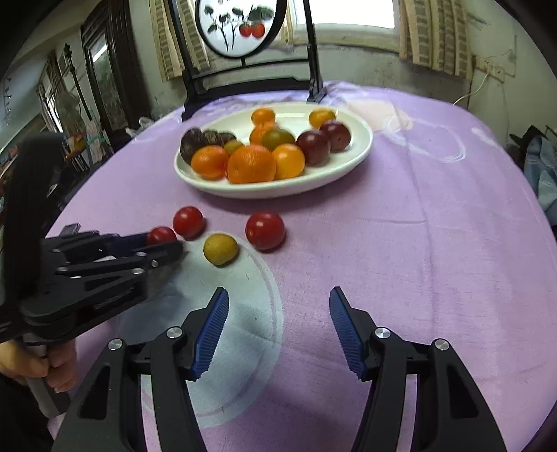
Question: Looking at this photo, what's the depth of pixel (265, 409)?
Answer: 10.1 cm

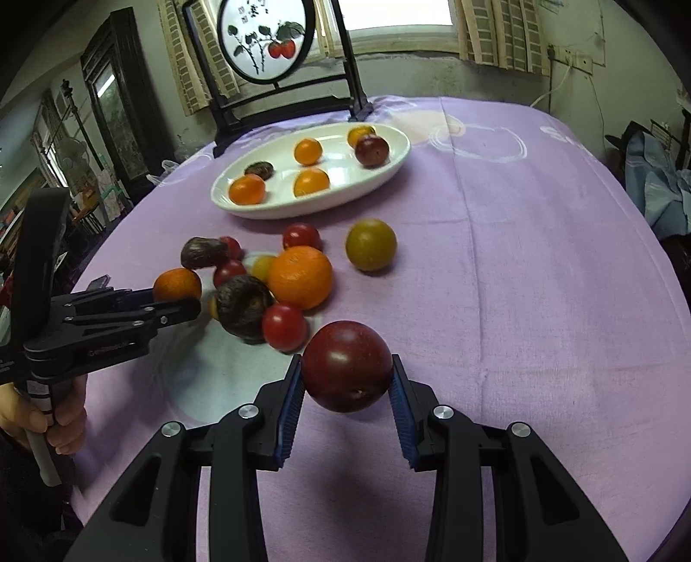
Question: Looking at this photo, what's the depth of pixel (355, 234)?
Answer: 18.7 cm

